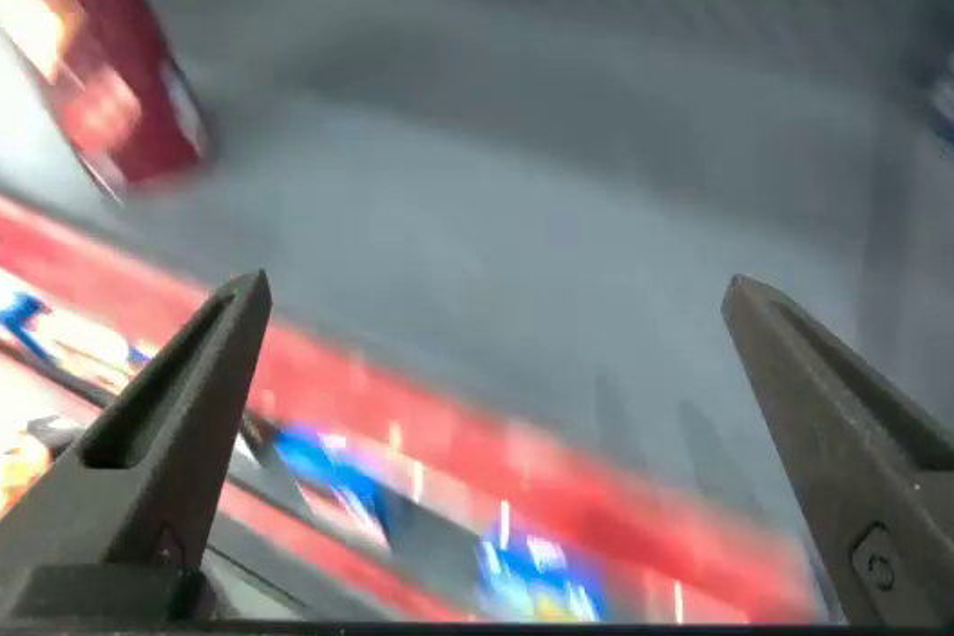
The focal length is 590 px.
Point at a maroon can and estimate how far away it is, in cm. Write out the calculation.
Location: (113, 122)
Edges: (44, 97), (164, 37)
Size in the image = sqrt((164 - 44)**2 + (97 - 37)**2) = 134 px
Real size ~ 6.2 cm
Distance = focal length * real size / size in the image = 590 * 6.2 / 134 = 27.3 cm
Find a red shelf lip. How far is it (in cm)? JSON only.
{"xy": [636, 524], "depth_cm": 20.5}
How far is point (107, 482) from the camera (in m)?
0.07
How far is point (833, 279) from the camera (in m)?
0.26
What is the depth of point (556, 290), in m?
0.26
